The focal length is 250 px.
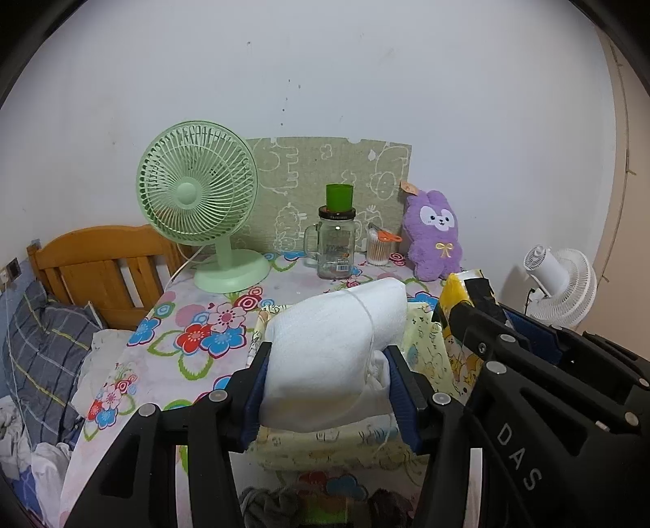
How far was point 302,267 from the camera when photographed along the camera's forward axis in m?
0.556

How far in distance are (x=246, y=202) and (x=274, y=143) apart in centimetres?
21.9

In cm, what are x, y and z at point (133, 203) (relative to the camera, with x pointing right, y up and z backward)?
(-53.1, 22.2, -50.6)

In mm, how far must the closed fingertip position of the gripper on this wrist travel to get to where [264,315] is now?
143

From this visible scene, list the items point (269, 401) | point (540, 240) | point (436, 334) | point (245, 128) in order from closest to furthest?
point (269, 401), point (436, 334), point (245, 128), point (540, 240)

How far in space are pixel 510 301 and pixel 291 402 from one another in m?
0.995

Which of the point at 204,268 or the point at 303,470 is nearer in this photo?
the point at 303,470

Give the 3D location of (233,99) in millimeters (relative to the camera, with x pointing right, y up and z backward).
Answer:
(-211, 413, -418)

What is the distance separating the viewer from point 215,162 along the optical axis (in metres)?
0.306

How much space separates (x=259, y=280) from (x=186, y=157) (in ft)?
0.928

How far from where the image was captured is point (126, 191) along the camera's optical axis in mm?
483

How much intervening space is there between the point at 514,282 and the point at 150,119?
4.068ft

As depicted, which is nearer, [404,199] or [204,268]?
[204,268]

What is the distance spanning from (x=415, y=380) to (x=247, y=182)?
0.364 meters

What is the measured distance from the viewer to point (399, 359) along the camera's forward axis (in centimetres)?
10.0

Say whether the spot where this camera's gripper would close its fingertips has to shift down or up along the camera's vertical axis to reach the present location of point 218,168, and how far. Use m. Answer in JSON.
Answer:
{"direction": "up", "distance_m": 0.203}

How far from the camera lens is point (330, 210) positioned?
17.78 inches

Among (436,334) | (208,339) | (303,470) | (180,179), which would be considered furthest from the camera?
(208,339)

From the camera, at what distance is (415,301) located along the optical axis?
0.452 meters

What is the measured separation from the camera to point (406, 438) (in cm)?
7.0

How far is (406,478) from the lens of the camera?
18.6 cm

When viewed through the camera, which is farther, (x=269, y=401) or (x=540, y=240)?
(x=540, y=240)

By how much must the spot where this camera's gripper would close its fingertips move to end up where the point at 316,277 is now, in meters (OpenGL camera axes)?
(-0.023, 0.048, -0.392)

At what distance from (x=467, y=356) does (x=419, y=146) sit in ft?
1.821

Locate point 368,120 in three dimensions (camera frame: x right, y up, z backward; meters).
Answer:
(0.091, 0.367, -0.471)

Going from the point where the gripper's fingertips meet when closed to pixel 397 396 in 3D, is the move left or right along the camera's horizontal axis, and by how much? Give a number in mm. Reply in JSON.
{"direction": "right", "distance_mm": 27}

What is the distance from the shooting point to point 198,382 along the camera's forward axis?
0.282 meters
